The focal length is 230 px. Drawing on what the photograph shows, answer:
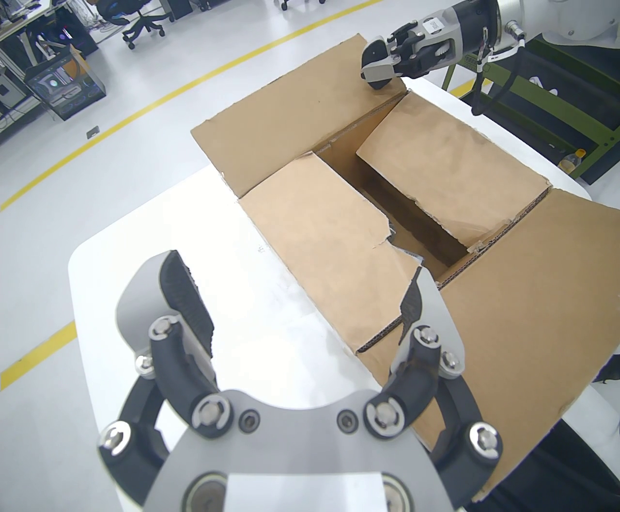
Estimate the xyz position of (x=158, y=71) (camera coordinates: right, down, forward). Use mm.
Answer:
(-1331, -1741, 2023)

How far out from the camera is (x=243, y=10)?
2.341 m

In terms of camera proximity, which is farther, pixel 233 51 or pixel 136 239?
pixel 233 51

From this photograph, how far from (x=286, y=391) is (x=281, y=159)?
1.115 ft

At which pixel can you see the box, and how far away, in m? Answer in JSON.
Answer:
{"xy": [317, 239], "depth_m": 0.262}

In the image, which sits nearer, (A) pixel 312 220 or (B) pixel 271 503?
(B) pixel 271 503

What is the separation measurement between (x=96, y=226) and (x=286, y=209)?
1.644m

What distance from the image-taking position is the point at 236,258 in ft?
1.483

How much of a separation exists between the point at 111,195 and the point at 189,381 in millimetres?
1882

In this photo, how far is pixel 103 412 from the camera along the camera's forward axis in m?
0.373

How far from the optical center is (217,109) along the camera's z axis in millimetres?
1653

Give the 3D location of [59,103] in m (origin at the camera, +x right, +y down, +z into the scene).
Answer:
(-2.137, -1.371, 1.821)

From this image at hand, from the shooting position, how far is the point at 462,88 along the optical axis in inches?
56.40

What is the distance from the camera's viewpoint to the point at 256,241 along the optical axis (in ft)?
1.510

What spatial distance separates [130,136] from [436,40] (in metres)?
2.127

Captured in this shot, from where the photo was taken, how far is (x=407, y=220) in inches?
16.20

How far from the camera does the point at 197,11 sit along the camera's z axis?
8.217 ft

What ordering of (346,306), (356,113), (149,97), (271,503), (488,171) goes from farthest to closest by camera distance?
(149,97) > (356,113) > (488,171) > (346,306) > (271,503)
